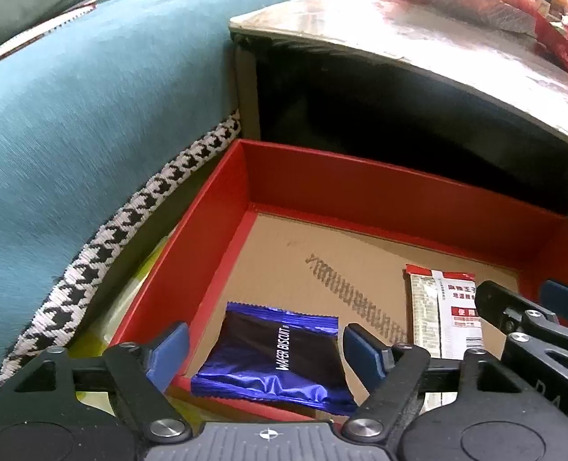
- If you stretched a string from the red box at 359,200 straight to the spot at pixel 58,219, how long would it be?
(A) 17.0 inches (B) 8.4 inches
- (B) 8.4 inches
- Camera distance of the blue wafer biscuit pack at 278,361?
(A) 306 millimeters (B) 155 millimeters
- (B) 155 millimeters
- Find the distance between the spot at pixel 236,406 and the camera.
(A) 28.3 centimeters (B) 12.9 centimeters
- (B) 12.9 centimeters
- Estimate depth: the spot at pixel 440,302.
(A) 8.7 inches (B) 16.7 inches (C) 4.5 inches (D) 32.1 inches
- (A) 8.7 inches
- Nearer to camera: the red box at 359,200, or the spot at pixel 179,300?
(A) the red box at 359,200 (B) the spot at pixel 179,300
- (B) the spot at pixel 179,300
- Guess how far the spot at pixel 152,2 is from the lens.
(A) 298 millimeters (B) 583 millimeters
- (A) 298 millimeters
